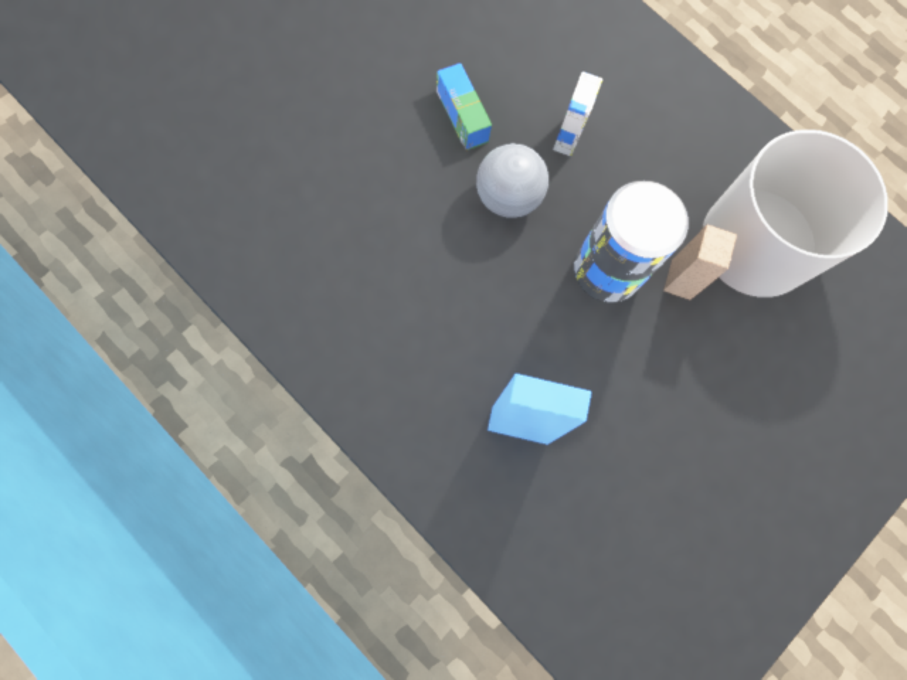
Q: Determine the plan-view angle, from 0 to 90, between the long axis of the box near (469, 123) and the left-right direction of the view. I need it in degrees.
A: Approx. 66 deg
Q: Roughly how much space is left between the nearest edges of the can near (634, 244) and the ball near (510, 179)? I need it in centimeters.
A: Approx. 5.4cm
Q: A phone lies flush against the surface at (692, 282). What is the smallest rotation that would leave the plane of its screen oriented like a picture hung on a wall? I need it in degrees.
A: Approx. 0 deg
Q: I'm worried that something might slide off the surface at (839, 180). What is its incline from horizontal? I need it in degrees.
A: Approx. 89 deg
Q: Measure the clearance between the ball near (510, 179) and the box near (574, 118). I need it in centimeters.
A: Approx. 3.8cm
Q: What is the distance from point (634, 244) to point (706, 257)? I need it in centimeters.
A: Approx. 8.3cm
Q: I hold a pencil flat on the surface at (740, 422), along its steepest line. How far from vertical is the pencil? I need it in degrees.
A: Approx. 90 deg
